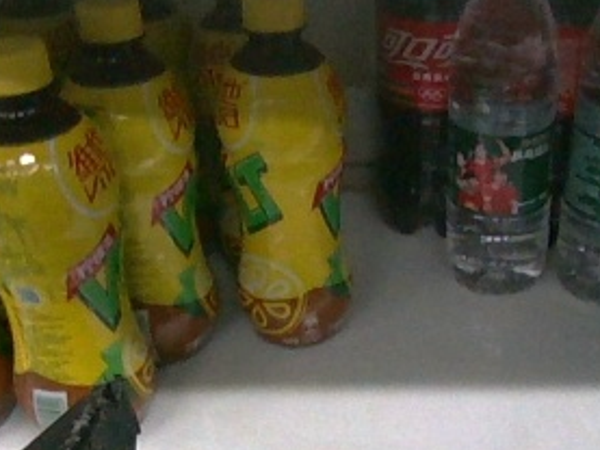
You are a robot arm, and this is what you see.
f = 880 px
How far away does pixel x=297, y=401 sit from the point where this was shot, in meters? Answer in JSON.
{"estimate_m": 0.48}

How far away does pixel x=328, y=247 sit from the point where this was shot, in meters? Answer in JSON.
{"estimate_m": 0.49}

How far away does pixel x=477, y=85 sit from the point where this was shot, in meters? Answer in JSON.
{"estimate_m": 0.48}

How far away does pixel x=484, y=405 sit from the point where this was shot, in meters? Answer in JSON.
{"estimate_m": 0.46}

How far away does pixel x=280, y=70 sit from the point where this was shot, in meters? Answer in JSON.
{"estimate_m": 0.43}

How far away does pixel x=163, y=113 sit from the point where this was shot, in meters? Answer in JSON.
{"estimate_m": 0.44}

